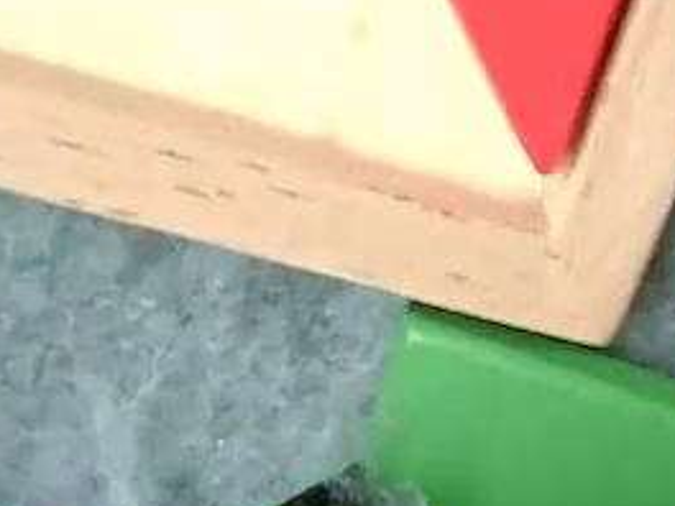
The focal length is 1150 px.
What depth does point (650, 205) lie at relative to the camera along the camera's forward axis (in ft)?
0.341

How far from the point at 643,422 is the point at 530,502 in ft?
0.047

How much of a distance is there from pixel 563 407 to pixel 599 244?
1.7 cm

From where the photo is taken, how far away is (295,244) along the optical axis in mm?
105

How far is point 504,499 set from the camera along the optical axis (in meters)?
0.116

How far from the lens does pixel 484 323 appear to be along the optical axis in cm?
11.2

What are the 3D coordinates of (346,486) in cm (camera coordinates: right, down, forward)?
(0.1, 2.5, 12.1)

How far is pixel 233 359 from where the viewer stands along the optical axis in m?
0.119

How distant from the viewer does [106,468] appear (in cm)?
12.4

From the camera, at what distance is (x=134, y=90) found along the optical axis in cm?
10.3

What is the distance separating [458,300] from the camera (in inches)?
4.21

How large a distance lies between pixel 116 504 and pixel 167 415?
13 millimetres

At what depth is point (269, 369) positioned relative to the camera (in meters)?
0.120

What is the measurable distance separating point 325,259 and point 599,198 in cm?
2.5

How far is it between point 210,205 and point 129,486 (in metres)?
0.038

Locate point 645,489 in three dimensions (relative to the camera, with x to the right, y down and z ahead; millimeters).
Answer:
(32, 24, 115)

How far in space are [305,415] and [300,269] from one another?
0.017 meters

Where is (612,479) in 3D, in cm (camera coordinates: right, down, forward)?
(2.8, 2.3, 11.5)

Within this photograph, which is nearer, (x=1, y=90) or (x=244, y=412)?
(x=1, y=90)
